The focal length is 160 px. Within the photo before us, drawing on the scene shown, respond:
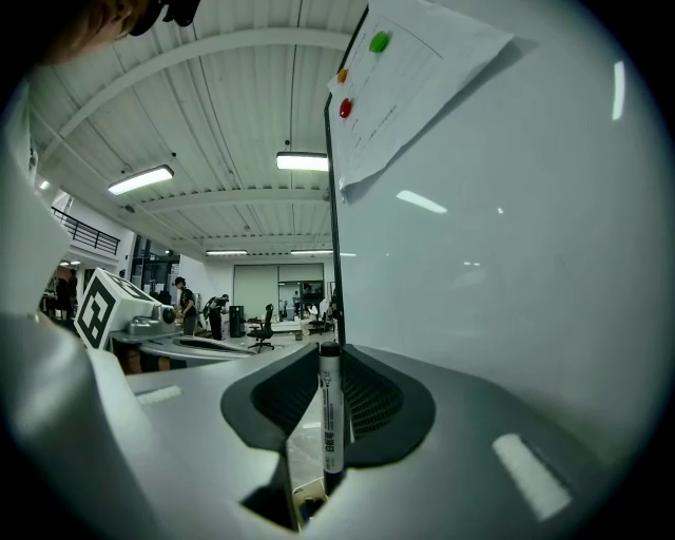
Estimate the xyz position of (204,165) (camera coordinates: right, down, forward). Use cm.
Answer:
(-162.5, -127.0, 142.8)

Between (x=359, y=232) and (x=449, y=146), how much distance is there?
0.356 feet

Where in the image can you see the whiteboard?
(507, 264)

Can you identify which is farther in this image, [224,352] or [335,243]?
[335,243]

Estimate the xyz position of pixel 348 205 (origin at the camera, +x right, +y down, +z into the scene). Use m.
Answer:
(0.016, -0.074, 0.182)

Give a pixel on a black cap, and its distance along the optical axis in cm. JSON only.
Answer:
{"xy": [329, 350], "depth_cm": 10.1}

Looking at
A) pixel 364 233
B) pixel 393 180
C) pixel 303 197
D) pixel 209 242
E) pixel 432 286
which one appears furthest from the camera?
pixel 209 242

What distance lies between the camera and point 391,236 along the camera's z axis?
109mm

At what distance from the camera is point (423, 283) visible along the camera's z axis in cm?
8.2

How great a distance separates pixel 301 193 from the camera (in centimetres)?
222.2

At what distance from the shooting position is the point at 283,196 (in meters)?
2.153

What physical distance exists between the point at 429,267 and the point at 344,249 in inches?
5.01

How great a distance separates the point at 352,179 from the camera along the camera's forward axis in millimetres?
160

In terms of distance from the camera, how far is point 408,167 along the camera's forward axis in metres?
0.087

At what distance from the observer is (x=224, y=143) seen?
1239mm

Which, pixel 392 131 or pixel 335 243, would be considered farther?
pixel 335 243

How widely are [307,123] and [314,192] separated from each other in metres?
1.089

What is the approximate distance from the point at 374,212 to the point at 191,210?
3496mm

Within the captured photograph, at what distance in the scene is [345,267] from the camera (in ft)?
0.635
